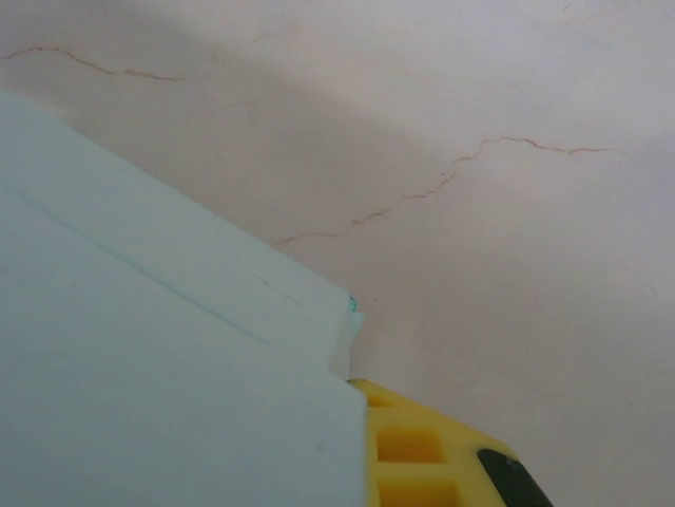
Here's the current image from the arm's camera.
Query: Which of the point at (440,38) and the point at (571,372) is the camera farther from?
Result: the point at (440,38)
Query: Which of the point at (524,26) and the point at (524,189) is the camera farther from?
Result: the point at (524,26)
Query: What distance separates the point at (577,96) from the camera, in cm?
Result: 23.6 cm
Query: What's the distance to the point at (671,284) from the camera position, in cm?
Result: 20.7 cm
